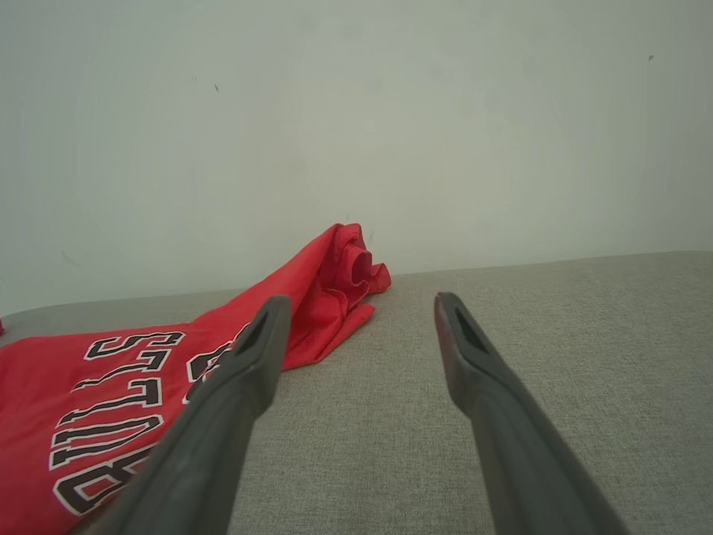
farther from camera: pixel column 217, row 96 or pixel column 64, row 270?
Pixel column 64, row 270, it's more distant.
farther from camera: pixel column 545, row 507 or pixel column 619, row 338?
Pixel column 619, row 338, it's more distant.
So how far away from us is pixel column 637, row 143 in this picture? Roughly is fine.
Somewhere near 44 cm.
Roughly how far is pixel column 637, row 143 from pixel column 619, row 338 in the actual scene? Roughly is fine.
Best guess: 33 cm.
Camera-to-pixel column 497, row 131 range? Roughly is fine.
47 cm, roughly.
